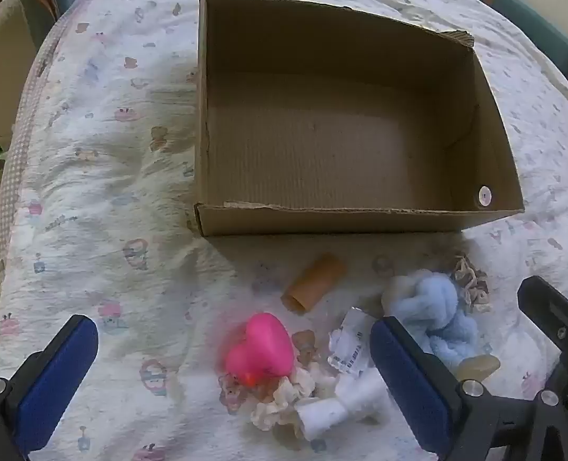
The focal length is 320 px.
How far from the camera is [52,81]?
279mm

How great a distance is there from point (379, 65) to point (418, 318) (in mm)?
254

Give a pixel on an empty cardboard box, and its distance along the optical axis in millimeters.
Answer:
(496, 159), 264 millimeters

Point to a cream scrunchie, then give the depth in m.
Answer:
[280,401], 0.175 m

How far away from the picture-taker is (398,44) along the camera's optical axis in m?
0.269

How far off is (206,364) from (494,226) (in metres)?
0.330

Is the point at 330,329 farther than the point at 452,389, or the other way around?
the point at 330,329

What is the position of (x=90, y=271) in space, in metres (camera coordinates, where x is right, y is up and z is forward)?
(-0.145, -0.032, 0.213)

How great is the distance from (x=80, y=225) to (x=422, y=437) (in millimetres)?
261

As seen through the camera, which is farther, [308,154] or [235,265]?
[308,154]

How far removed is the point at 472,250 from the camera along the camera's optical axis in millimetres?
289

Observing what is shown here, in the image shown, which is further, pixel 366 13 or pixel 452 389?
pixel 366 13

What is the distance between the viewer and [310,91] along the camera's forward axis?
0.319 metres

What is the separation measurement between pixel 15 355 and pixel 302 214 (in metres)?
0.224

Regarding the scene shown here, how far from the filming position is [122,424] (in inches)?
6.32

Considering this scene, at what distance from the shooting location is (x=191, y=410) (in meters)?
0.178

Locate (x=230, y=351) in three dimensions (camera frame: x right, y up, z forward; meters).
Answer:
(-0.034, -0.082, 0.207)

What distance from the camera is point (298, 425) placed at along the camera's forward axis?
16.7cm

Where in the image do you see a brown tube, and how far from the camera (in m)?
(314,283), 0.249 m

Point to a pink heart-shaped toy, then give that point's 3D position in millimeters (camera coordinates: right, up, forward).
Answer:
[264,351], at (-10, -72, 184)

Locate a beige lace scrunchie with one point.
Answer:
(469, 280)

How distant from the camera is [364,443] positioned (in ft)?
0.590

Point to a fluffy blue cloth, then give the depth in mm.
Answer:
[438,311], 203 mm
